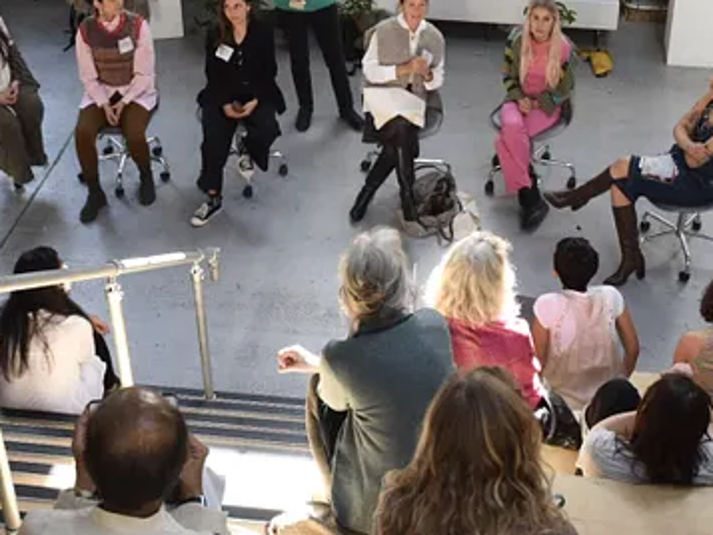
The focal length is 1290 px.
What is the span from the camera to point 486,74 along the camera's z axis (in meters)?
8.36

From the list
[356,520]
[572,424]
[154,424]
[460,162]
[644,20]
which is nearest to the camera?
[154,424]

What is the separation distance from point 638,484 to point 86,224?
3934 mm

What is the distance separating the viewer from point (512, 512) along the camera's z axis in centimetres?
247

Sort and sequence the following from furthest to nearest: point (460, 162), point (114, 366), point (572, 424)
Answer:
point (460, 162) → point (114, 366) → point (572, 424)

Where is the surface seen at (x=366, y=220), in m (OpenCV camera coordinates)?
(0.05, -0.25, 6.93)

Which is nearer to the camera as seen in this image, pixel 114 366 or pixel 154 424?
pixel 154 424

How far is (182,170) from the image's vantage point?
736 centimetres

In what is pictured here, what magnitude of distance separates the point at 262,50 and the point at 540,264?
1844mm

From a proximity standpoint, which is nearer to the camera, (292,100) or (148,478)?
(148,478)

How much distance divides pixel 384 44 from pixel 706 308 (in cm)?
279

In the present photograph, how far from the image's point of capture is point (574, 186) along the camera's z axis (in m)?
7.15

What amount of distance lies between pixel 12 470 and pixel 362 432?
1224mm

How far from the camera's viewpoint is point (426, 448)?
2534 millimetres

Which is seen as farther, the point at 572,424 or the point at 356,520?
the point at 572,424

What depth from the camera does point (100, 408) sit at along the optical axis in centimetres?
245

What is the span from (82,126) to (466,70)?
2704 mm

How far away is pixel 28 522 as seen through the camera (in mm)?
2525

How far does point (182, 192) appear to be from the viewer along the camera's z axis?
7.17 meters

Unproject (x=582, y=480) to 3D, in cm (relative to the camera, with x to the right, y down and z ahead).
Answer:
(67, 63, 385)

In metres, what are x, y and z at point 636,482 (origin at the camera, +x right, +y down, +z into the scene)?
(0.82, 0.63, 3.84)

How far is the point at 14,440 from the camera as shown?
4.39m

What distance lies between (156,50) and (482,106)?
2272 millimetres
